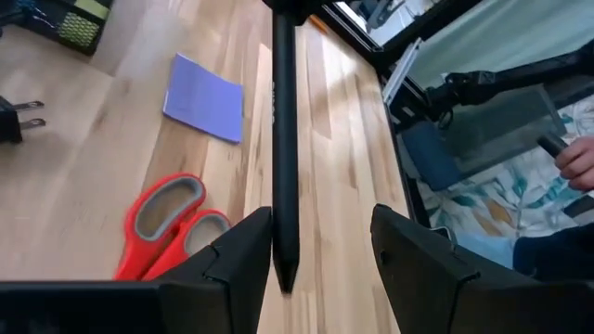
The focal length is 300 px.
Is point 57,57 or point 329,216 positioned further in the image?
point 329,216

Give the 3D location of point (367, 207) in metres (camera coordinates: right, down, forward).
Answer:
(0.094, 0.052, 0.413)

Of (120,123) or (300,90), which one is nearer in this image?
(120,123)

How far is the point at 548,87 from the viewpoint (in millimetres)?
1756

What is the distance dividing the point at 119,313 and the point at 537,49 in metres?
2.904

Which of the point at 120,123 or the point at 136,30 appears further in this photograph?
the point at 136,30

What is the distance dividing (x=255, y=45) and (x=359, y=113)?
222mm

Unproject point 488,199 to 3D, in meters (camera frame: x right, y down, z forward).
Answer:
(1.219, 0.190, 1.915)

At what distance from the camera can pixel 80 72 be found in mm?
219

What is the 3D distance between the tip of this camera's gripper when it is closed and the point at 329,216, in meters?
0.241

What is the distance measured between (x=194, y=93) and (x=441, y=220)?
2.275 m

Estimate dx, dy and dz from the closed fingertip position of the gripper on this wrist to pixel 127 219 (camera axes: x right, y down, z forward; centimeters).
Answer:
(-12.1, 1.3, 8.4)

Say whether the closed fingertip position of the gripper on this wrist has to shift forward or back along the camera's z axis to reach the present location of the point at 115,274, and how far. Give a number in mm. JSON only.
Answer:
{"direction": "forward", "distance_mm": 70}

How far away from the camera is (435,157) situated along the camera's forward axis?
1800mm

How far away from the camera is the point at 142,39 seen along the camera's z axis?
0.271m

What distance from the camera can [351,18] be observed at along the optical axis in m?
0.657

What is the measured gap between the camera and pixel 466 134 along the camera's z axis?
77.69 inches

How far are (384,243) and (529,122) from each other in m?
2.140

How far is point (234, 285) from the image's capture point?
0.200 feet

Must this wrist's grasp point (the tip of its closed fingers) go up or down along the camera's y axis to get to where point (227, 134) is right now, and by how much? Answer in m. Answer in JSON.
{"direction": "up", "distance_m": 0.053}

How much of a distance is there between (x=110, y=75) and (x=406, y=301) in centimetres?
25.9

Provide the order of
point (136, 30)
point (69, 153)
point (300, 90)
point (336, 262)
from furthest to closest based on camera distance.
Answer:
point (300, 90)
point (336, 262)
point (136, 30)
point (69, 153)

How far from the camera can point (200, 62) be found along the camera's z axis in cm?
30.9

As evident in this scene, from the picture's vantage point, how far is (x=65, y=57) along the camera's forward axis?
0.708 feet

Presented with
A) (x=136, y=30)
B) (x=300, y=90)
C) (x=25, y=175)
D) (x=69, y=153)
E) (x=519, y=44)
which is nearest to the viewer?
(x=25, y=175)

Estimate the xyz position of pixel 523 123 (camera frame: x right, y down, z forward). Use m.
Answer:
(1.337, -0.271, 1.766)

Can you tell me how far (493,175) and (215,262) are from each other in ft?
7.254
